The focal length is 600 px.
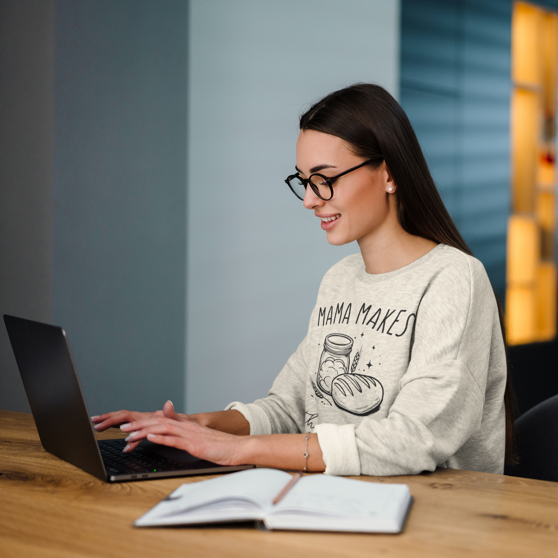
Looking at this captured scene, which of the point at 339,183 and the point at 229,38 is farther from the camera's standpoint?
the point at 229,38

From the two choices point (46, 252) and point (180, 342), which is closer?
point (46, 252)

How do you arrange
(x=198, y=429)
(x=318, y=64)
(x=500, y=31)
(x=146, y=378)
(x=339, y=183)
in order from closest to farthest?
(x=198, y=429) < (x=339, y=183) < (x=146, y=378) < (x=318, y=64) < (x=500, y=31)

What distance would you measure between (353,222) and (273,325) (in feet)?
4.86

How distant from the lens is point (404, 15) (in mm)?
3234

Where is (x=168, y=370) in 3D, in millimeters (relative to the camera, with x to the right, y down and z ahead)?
(-433, 360, 2363)

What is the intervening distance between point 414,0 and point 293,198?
1.44 meters

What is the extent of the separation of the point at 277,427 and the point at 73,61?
1.34 metres

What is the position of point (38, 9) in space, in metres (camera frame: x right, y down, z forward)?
(-0.74, -0.83, 1.87)

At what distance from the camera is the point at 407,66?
3.28 meters

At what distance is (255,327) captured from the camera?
2688 mm

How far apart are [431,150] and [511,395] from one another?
2.41 meters

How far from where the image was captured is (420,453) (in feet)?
3.21

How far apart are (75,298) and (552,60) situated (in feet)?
12.5

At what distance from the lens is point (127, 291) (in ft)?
7.11

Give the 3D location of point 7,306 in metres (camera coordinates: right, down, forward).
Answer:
(-0.86, 0.09, 1.92)

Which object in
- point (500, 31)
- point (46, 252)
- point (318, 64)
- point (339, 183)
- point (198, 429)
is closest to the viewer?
point (198, 429)

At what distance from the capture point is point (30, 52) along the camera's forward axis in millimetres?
1879

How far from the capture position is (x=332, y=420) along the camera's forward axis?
131 cm

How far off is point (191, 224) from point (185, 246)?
10 centimetres

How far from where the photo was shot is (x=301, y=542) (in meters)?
0.72

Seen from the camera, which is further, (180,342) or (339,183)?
(180,342)

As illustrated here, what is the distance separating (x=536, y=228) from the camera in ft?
13.7
